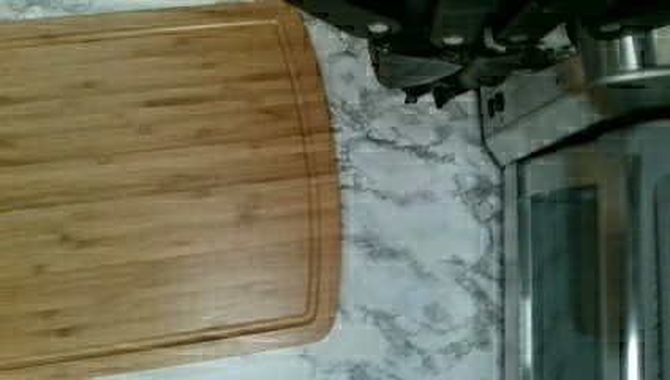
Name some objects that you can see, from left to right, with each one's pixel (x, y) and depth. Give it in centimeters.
1. wooden cutting board: [169, 190], 39.9 cm
2. stainless steel toaster oven: [582, 144], 32.4 cm

